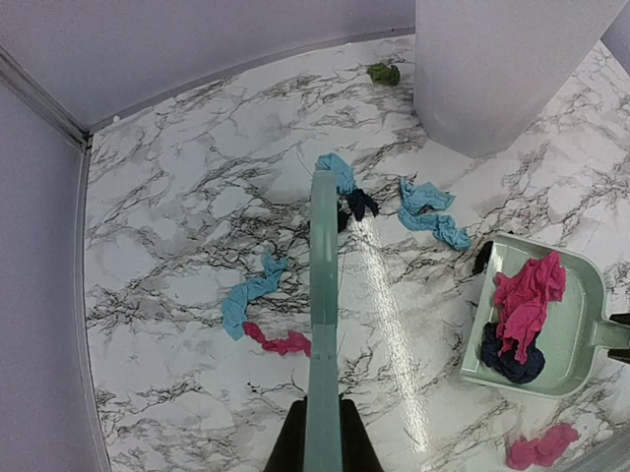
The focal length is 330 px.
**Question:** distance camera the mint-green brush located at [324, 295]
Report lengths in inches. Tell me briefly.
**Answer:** Roughly 5 inches.

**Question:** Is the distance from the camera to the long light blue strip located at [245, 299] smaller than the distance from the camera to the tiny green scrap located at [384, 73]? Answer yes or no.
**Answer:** yes

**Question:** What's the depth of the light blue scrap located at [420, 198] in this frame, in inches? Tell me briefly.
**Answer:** 15 inches, roughly.

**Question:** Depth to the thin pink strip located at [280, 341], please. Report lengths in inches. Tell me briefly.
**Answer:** That's 14 inches.

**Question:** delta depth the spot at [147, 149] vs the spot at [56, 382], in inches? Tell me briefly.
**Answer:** The spot at [147, 149] is 5 inches farther back.

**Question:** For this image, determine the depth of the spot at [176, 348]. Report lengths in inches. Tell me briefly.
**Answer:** Looks like 15 inches.

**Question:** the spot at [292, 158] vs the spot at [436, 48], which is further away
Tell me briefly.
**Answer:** Probably the spot at [292, 158].

